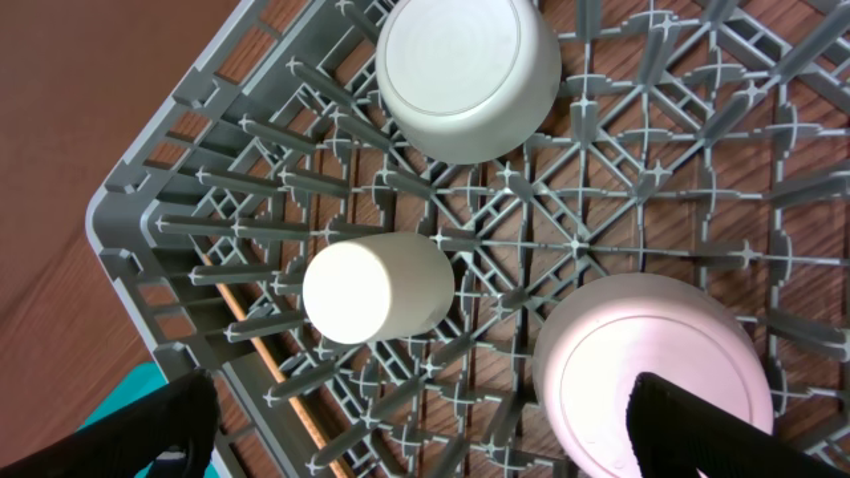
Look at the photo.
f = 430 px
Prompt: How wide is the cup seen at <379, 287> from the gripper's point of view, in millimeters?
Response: ~60 millimeters

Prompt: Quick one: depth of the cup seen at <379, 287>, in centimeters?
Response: ~23.1 centimeters

